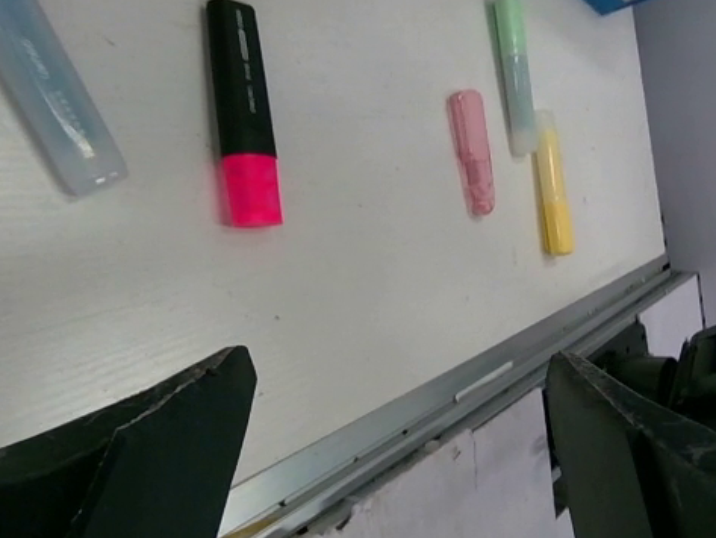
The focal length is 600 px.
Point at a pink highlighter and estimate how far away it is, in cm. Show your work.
Position in the image: (245, 108)
Edges: (232, 0), (253, 228)
Size in pixels = √((253 − 232)² + (228 − 0)²) = 229 px
True size ≈ 10.5 cm
Depth = focal length × true size ÷ size in pixels = 600 × 10.5 ÷ 229 = 27.5 cm
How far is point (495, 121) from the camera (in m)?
0.446
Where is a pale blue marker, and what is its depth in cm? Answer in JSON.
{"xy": [37, 62], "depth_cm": 21.1}
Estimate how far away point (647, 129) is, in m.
0.668
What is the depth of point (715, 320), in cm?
75.9
